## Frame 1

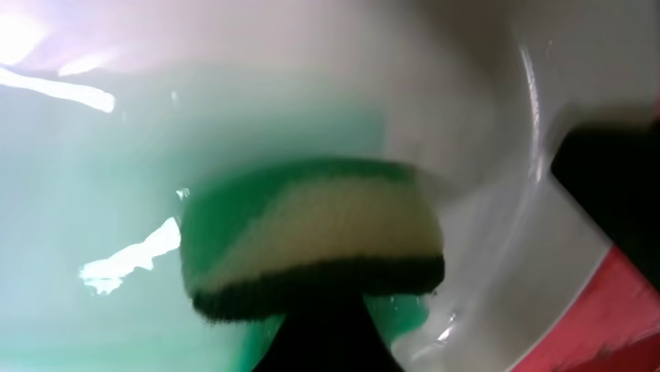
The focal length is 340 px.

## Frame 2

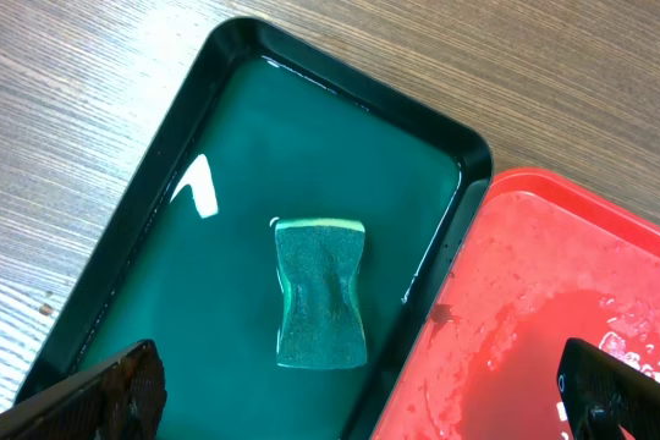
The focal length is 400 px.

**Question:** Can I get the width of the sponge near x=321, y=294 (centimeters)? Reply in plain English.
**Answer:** Approximately 4.5 cm.

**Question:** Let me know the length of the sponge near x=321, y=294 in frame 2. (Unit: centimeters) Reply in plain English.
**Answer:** That's around 9.0 cm.

